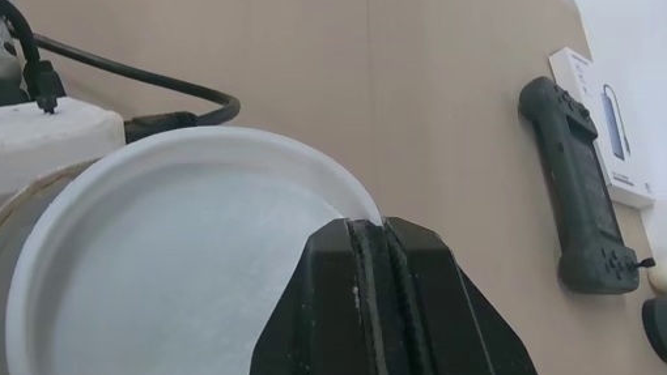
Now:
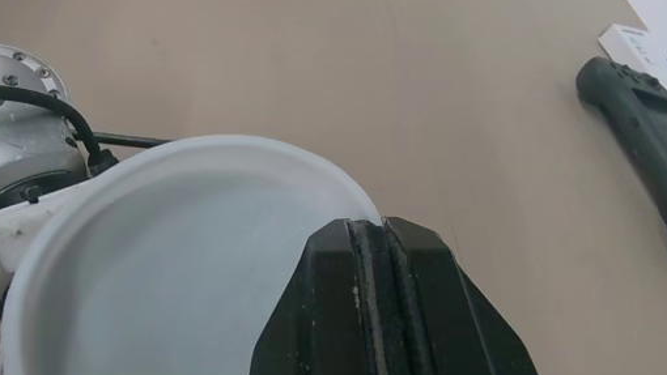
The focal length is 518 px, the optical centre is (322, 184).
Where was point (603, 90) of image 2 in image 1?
[541, 110]
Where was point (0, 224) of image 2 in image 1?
out of view
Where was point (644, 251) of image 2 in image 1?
[536, 267]
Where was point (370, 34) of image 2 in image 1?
out of view
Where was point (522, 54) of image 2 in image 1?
[479, 55]
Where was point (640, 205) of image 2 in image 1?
[544, 224]
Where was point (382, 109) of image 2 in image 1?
[338, 79]
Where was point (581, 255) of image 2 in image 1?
[484, 260]
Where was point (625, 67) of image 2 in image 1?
[566, 93]
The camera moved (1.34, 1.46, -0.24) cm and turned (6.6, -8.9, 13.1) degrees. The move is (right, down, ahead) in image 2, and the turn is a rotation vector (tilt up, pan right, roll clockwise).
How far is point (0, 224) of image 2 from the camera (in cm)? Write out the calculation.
Same point in image 1: out of view, so can't triangulate
Depth ≈ 16.6 cm
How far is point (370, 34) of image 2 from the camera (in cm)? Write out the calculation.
Same point in image 1: out of view, so can't triangulate
Depth ≈ 43.0 cm
